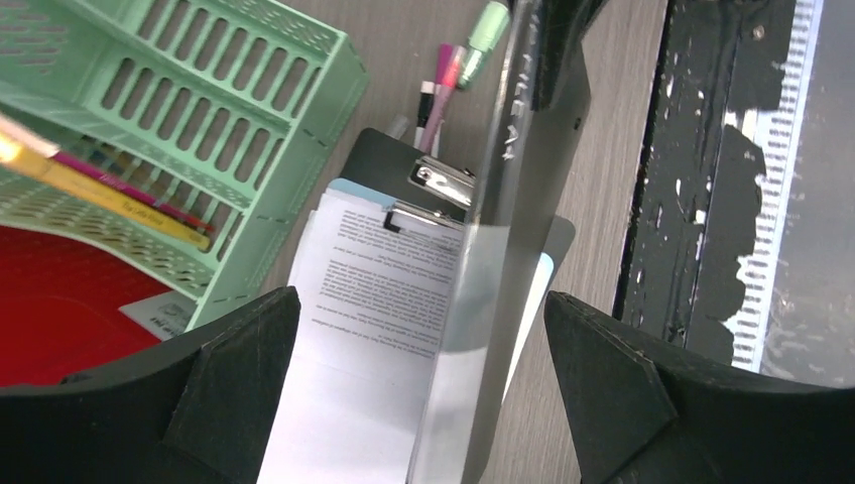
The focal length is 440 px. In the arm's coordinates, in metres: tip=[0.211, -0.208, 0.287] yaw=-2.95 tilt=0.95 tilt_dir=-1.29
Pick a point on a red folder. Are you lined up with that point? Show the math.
Red folder: at (60, 291)
Where the gripper would land if lowered straight down: (456, 282)
Gap right in the picture ~ -0.303 m
Gap up in the picture ~ -0.006 m
Picture right, in the arm's axes = (cos(yaw), sin(yaw)) = (cos(-2.95), sin(-2.95)) = (-0.982, -0.190)
Picture up, in the arm's axes = (-sin(yaw), cos(yaw)) = (0.190, -0.982)
Move = gap right * picture right + gap up * picture up = -0.303 * (-0.982, -0.190) + (-0.006) * (0.190, -0.982) = (0.296, 0.063) m
New position = tip + move = (0.211, -0.208) + (0.296, 0.063) = (0.507, -0.145) m
Length of the move = sqrt(0.296**2 + 0.063**2) = 0.303 m
Lined up (within 0.02 m)? 0.303 >= 0.02, so no
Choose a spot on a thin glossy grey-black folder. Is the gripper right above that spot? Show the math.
Thin glossy grey-black folder: at (513, 192)
Where the gripper would land if lowered straight down: (456, 282)
Gap right in the picture ~ 0.032 m
Gap up in the picture ~ 0.033 m
Picture right, in the arm's axes = (cos(yaw), sin(yaw)) = (cos(-2.95), sin(-2.95)) = (-0.982, -0.190)
Picture up, in the arm's axes = (-sin(yaw), cos(yaw)) = (0.190, -0.982)
Move = gap right * picture right + gap up * picture up = 0.032 * (-0.982, -0.190) + 0.033 * (0.190, -0.982) = (-0.025, -0.038) m
New position = tip + move = (0.211, -0.208) + (-0.025, -0.038) = (0.186, -0.246) m
Length of the move = sqrt((-0.025)**2 + (-0.038)**2) = 0.045 m
Lined up (within 0.02 m)? 0.045 >= 0.02, so no
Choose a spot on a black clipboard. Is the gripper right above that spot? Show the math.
Black clipboard: at (368, 160)
Where the gripper would land if lowered straight down: (456, 282)
Gap right in the picture ~ -0.079 m
Gap up in the picture ~ 0.112 m
Picture right, in the arm's axes = (cos(yaw), sin(yaw)) = (cos(-2.95), sin(-2.95)) = (-0.982, -0.190)
Picture up, in the arm's axes = (-sin(yaw), cos(yaw)) = (0.190, -0.982)
Move = gap right * picture right + gap up * picture up = -0.079 * (-0.982, -0.190) + 0.112 * (0.190, -0.982) = (0.099, -0.095) m
New position = tip + move = (0.211, -0.208) + (0.099, -0.095) = (0.310, -0.303) m
Length of the move = sqrt(0.099**2 + (-0.095)**2) = 0.137 m
Lined up (within 0.02 m)? 0.137 >= 0.02, so no
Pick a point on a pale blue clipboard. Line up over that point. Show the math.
Pale blue clipboard: at (338, 186)
Where the gripper would land if lowered straight down: (456, 282)
Gap right in the picture ~ -0.106 m
Gap up in the picture ~ 0.089 m
Picture right, in the arm's axes = (cos(yaw), sin(yaw)) = (cos(-2.95), sin(-2.95)) = (-0.982, -0.190)
Picture up, in the arm's axes = (-sin(yaw), cos(yaw)) = (0.190, -0.982)
Move = gap right * picture right + gap up * picture up = -0.106 * (-0.982, -0.190) + 0.089 * (0.190, -0.982) = (0.121, -0.067) m
New position = tip + move = (0.211, -0.208) + (0.121, -0.067) = (0.332, -0.275) m
Length of the move = sqrt(0.121**2 + (-0.067)**2) = 0.138 m
Lined up to begin with (within 0.02 m)? 0.138 >= 0.02, so no
